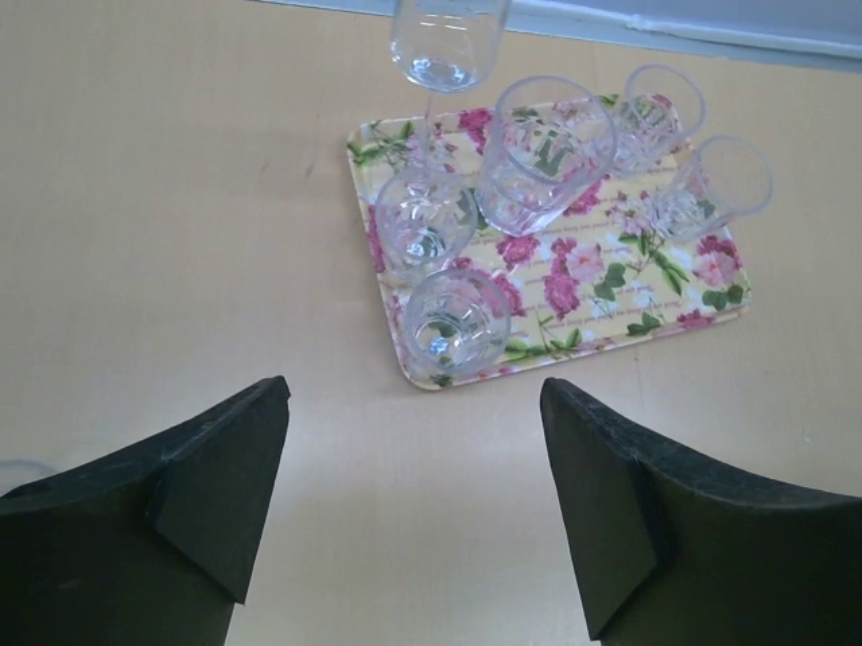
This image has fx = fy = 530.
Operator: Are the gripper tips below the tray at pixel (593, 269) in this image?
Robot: Yes
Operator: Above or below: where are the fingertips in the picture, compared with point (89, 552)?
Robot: Above
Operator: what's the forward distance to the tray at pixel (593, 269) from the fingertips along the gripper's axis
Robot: 218 mm
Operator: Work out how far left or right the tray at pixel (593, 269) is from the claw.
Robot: Right 132 mm
